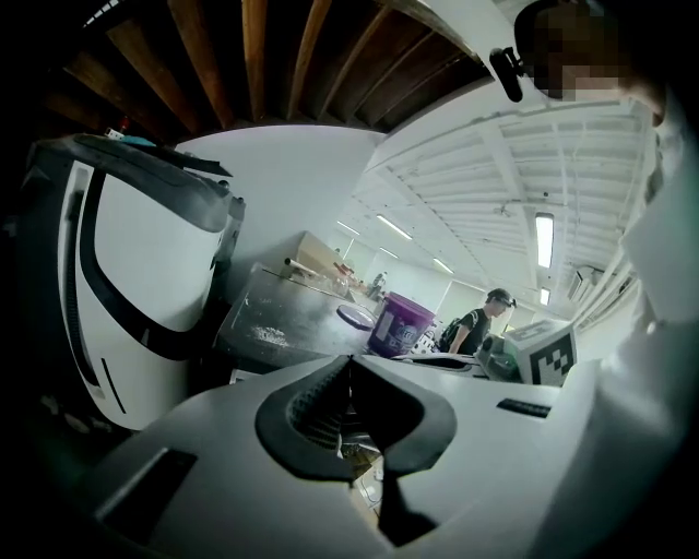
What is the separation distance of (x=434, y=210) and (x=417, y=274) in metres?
3.616

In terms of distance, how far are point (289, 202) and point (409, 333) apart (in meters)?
1.478

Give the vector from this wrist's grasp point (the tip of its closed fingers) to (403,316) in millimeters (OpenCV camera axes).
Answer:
(147, 59, 329)

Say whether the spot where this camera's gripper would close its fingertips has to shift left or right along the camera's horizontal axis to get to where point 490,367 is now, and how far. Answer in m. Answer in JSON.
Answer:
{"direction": "right", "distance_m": 0.129}

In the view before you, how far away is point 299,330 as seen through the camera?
0.366 m

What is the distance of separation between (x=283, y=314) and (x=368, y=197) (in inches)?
150.57

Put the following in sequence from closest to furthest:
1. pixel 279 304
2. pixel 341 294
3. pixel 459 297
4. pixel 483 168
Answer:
pixel 279 304, pixel 341 294, pixel 483 168, pixel 459 297

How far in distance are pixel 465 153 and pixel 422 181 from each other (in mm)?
937

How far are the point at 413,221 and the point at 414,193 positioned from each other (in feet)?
3.652

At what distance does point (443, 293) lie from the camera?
549.0cm

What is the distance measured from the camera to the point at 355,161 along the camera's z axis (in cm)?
152.9

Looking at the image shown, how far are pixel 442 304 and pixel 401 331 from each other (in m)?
6.241

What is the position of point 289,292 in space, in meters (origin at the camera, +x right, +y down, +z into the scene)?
(-0.207, 0.058, 0.572)

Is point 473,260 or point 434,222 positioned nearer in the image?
point 434,222

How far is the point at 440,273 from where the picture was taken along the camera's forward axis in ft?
18.727

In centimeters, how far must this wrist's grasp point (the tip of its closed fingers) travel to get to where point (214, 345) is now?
22.8

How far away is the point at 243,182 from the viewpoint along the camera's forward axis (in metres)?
1.184

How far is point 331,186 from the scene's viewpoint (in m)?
1.527

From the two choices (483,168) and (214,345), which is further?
(483,168)

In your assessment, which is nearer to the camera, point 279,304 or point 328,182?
point 279,304

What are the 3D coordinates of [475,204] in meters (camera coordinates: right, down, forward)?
(1.911, -1.068, 1.998)

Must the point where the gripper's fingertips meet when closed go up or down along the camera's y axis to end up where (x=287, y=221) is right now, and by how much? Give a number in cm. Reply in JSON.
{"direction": "up", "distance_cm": 57.3}

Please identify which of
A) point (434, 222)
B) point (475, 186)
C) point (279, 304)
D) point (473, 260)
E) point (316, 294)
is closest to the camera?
point (279, 304)

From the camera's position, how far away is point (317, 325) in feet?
1.421

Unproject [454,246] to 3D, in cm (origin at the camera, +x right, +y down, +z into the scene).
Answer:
(266.2, -74.1, 366.0)

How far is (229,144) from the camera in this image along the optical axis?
3.296 feet

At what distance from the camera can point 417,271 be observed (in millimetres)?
6099
